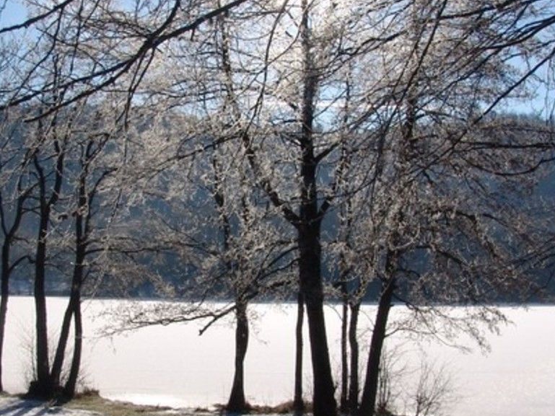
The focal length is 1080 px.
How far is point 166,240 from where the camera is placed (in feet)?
70.9

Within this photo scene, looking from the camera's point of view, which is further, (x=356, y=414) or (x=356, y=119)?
(x=356, y=414)

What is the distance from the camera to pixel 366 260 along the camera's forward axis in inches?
243

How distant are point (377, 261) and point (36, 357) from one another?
20.8m

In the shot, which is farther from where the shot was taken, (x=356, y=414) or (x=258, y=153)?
(x=356, y=414)

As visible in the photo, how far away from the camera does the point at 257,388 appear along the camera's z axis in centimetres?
2959

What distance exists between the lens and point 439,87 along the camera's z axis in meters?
4.90

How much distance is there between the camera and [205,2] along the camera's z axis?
5.21m

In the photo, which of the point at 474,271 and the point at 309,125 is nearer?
the point at 309,125

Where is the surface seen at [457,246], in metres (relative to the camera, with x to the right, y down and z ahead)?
(2.68, 0.57, 16.21)

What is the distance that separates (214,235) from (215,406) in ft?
13.4

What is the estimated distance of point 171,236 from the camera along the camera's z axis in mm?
21592

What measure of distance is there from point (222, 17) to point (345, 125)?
80cm

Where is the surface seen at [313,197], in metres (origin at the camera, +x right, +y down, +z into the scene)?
(0.49, -0.15, 14.78)

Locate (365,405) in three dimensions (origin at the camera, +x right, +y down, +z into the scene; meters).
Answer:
(1.37, 3.08, 16.82)

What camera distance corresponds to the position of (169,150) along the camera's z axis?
11752mm

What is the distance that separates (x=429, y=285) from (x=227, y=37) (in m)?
10.6

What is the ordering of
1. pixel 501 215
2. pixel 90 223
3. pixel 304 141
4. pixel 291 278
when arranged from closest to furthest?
pixel 304 141, pixel 501 215, pixel 291 278, pixel 90 223

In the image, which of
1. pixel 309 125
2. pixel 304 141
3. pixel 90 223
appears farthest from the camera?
pixel 90 223

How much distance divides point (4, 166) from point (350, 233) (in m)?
2.76

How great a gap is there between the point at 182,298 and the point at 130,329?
49.7 inches

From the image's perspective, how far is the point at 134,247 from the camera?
24.7 metres

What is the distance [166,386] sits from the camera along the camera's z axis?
30.3m
